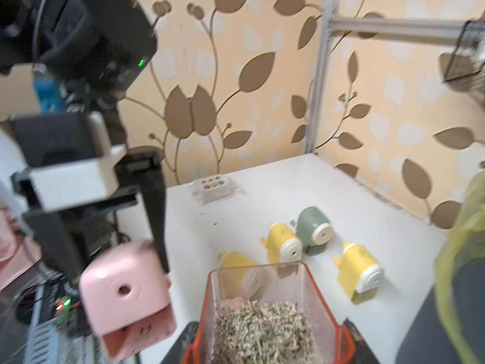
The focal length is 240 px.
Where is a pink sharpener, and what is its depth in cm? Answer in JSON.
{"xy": [123, 286], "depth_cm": 17.8}
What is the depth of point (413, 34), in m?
0.586
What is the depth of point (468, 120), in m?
0.537
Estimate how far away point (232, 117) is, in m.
0.765
